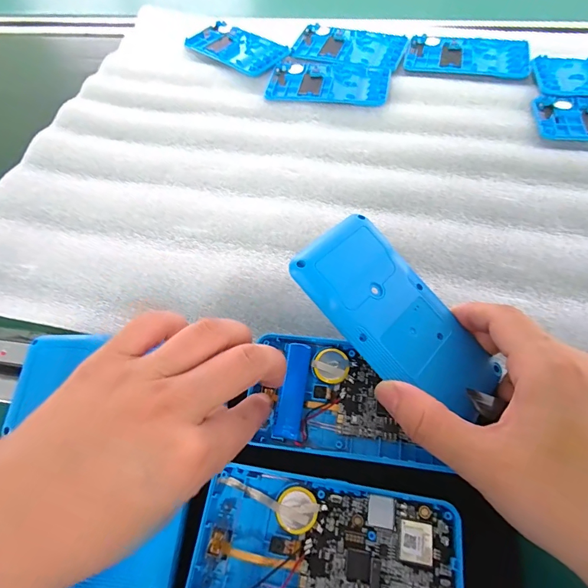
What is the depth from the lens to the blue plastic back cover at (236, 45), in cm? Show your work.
Opposite edges: (194, 34), (275, 65)
Real size parallel to the image plane ≈ 9.6 cm
Size in pixels = sqrt((275 - 194)^2 + (65 - 34)^2) = 87 px
Focal length ≈ 380 px
Distance from the camera = focal length * real size / size in pixels = 380 * 9.6 / 87 = 41.9 cm
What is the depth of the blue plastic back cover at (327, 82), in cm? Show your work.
Opposite edges: (270, 78), (389, 86)
Real size parallel to the image plane ≈ 11.8 cm
Size in pixels = sqrt((389 - 270)^2 + (86 - 78)^2) = 119 px
Distance from the camera = focal length * real size / size in pixels = 380 * 11.8 / 119 = 37.7 cm
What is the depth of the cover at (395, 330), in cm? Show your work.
Opposite edges: (317, 239), (478, 419)
Real size parallel to the image plane ≈ 12.5 cm
Size in pixels = sqrt((478 - 317)^2 + (419 - 239)^2) = 241 px
Distance from the camera = focal length * real size / size in pixels = 380 * 12.5 / 241 = 19.7 cm
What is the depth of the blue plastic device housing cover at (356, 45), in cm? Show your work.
Opposite edges: (296, 40), (403, 54)
Real size parallel to the image plane ≈ 11.5 cm
Size in pixels = sqrt((403 - 296)^2 + (54 - 40)^2) = 108 px
Distance from the camera = focal length * real size / size in pixels = 380 * 11.5 / 108 = 40.5 cm
